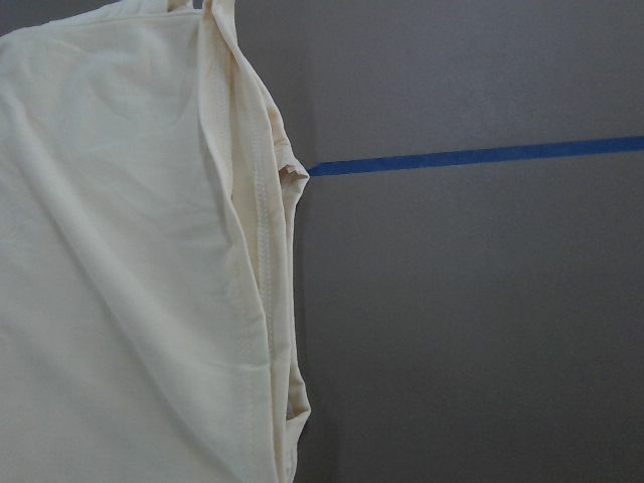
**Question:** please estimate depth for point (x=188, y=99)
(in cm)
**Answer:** I'd say 34.8 centimeters.

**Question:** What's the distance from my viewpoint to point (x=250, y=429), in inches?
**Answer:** Maybe 10.4 inches.

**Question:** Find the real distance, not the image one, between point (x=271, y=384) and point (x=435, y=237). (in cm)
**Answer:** About 13.3 centimeters apart.

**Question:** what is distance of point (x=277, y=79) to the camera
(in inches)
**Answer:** Approximately 13.6 inches.

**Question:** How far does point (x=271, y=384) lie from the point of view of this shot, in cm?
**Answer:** Looks like 27.0 centimeters.

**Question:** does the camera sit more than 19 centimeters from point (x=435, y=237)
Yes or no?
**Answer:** yes

